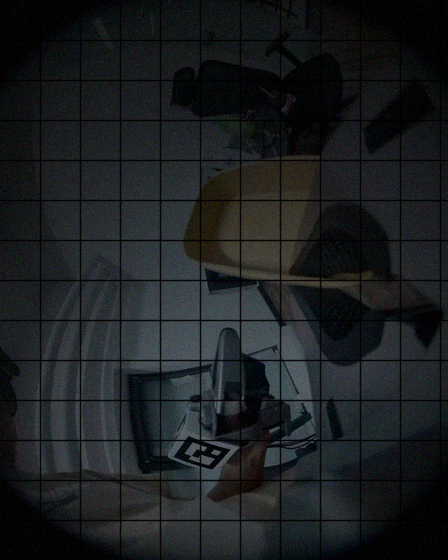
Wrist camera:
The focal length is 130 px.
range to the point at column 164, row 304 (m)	1.39
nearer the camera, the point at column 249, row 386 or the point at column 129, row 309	point at column 249, row 386
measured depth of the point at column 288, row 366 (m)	1.22
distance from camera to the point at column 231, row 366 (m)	0.14
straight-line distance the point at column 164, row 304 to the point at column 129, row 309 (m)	0.43
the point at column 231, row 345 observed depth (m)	0.16
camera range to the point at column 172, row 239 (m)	1.28
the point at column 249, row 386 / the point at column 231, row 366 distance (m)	0.07
